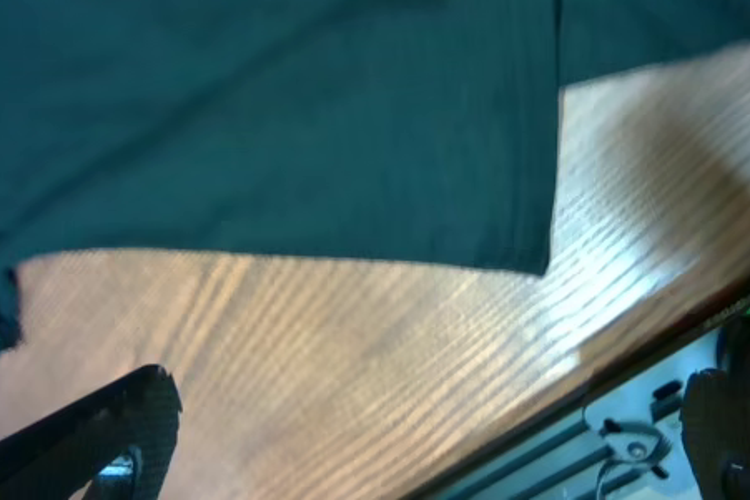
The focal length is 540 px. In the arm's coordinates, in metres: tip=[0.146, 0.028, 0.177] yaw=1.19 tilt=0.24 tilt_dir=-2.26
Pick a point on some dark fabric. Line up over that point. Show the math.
Dark fabric: pixel (246, 77)
Going straight down, the gripper lands at: (517, 139)
Gap right in the image: about -0.148 m
Gap up in the image: about 0.026 m
Image right, in the arm's axes = (cos(yaw), sin(yaw)) = (cos(1.19), sin(1.19)) = (0.372, 0.928)
Image up, in the arm's axes = (-sin(yaw), cos(yaw)) = (-0.928, 0.372)
Move = gap right * image right + gap up * image up = -0.148 * (0.372, 0.928) + 0.026 * (-0.928, 0.372) = (-0.079, -0.128) m
New position = tip + move = (0.146, 0.028) + (-0.079, -0.128) = (0.067, -0.100) m
Length of the move = sqrt((-0.079)^2 + (-0.128)^2) = 0.150 m
Lined up already (within 0.02 m)? 0.150 >= 0.02, so no
